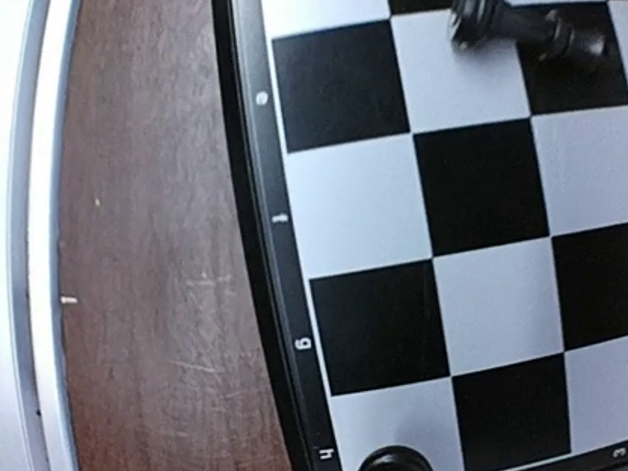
**Compute the depth of point (334, 360) in camera coordinates. Give it in inches. Leave out the unit.**
5.1

**Compute the depth of point (304, 92) in camera coordinates. Give it in inches. Leave out the unit.**
5.0

**Compute the depth of point (511, 397) in camera coordinates. Give it in inches. Leave out the unit.**
4.9

**Compute the depth of point (115, 322) in camera coordinates. Give it in inches. Leave out the unit.**
6.0

